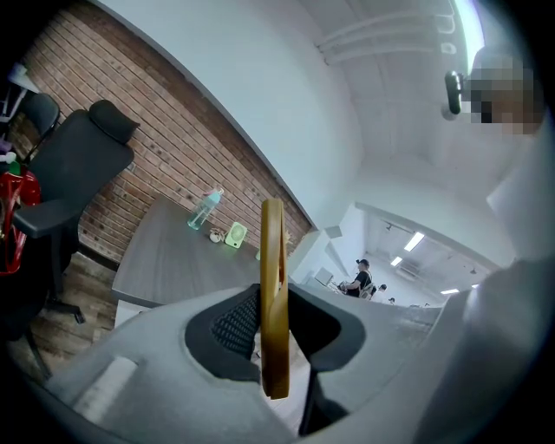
camera-nearest of pixel (195, 146) and pixel (224, 205): pixel (195, 146)
z offset pixel (313, 276) from pixel (385, 206) (feet): 3
pixel (366, 245) z-depth (feet): 17
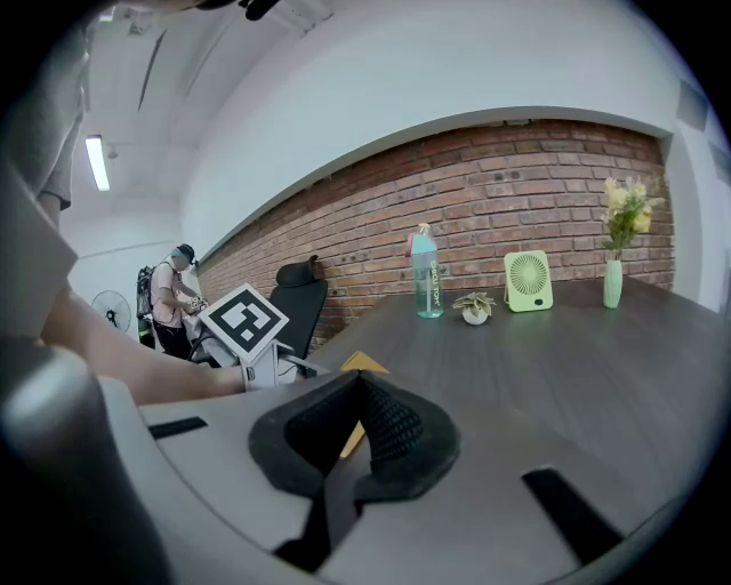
camera-nearest of pixel (270, 351) and pixel (441, 251): pixel (270, 351)
pixel (394, 258) z-depth (feet): 3
